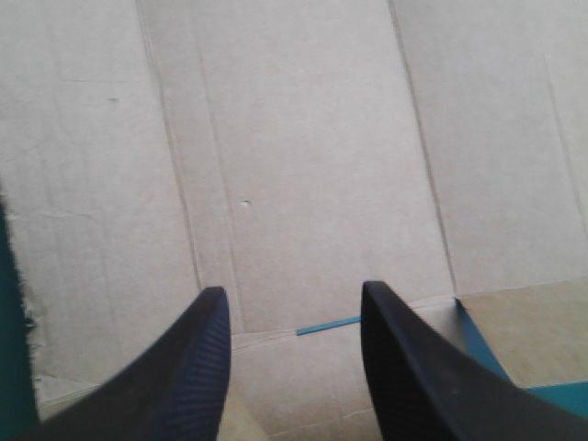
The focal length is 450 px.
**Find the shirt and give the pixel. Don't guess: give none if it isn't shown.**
none

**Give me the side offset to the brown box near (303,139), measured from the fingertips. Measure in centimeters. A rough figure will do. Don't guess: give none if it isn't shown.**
Right: 1 cm

